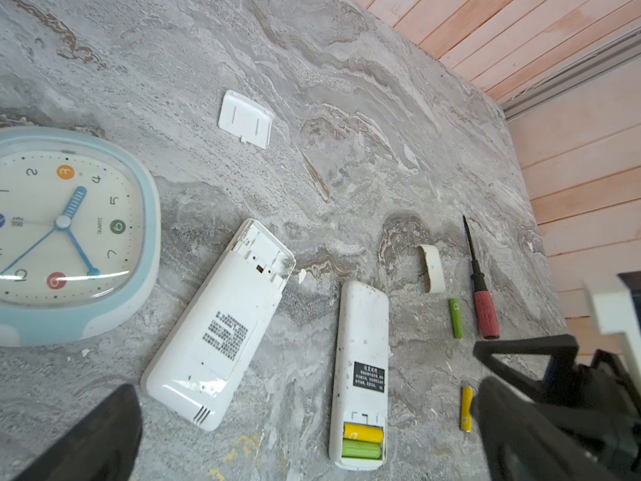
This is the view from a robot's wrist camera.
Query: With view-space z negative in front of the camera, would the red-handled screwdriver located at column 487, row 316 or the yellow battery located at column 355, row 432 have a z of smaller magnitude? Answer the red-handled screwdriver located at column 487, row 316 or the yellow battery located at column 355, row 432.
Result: the yellow battery
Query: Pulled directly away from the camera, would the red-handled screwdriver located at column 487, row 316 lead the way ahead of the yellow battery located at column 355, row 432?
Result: yes
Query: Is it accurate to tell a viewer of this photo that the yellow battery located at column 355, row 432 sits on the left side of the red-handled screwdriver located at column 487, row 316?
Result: yes
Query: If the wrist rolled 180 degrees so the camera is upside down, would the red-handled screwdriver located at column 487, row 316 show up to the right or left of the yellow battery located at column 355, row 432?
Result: left
